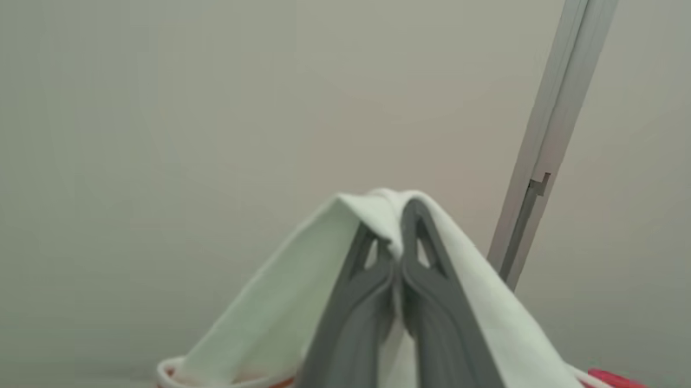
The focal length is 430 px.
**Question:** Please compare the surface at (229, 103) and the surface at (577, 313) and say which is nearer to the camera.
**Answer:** surface at (229, 103)

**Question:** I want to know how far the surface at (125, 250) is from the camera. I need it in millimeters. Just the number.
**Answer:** 611

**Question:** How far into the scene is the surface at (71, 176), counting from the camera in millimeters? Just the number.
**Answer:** 576

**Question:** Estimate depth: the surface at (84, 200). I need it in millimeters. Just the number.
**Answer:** 587

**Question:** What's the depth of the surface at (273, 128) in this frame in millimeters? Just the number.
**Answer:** 546

